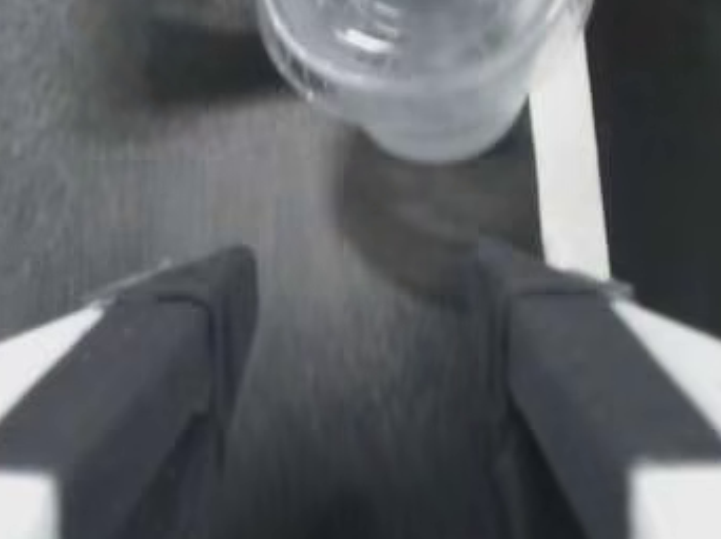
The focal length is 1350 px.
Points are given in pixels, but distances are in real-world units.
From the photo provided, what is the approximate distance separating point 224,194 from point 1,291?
0.038 metres

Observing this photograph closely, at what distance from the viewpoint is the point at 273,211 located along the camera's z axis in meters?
0.207

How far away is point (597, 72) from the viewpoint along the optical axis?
210 mm

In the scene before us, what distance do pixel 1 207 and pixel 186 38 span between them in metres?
0.041

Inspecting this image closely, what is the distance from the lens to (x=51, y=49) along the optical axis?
0.226m

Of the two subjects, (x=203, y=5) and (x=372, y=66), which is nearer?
(x=372, y=66)

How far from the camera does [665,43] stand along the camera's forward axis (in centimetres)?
21.1

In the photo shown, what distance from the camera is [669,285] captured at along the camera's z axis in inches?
7.62

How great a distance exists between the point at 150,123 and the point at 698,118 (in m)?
0.086

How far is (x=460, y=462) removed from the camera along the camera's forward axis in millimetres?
187

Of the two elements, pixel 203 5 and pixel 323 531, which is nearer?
pixel 323 531

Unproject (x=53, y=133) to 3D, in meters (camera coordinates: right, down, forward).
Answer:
(-0.050, -0.022, 0.219)

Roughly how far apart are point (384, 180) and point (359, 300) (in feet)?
0.067

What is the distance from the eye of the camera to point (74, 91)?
22.1cm

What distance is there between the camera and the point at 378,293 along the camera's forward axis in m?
0.199

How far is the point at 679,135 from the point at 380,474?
69mm

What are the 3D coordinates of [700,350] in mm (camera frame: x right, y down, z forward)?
(22, 5, 89)

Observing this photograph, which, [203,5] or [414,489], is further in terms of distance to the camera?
[203,5]

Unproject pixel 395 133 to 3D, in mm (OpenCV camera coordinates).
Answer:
(5, -20, 194)

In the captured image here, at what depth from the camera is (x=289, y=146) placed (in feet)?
0.695

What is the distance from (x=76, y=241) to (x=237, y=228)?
0.084 ft
